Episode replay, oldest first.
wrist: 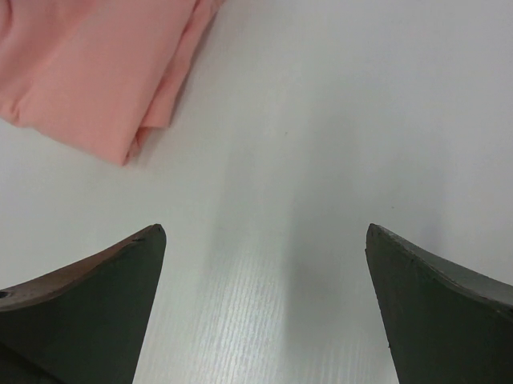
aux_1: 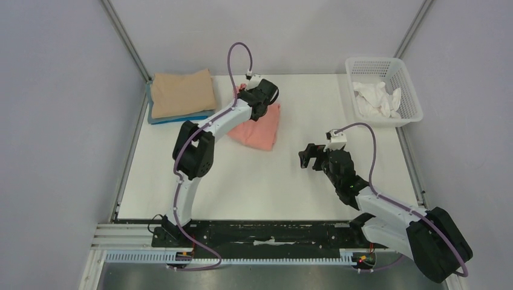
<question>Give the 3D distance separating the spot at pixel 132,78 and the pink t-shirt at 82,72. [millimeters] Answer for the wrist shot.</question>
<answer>45</answer>
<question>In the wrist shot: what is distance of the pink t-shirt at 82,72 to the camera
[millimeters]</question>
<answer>281</answer>
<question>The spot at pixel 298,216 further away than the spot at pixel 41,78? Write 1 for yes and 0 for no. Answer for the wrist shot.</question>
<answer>0</answer>
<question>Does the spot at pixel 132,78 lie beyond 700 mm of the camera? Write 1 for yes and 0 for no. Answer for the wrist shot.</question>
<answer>0</answer>
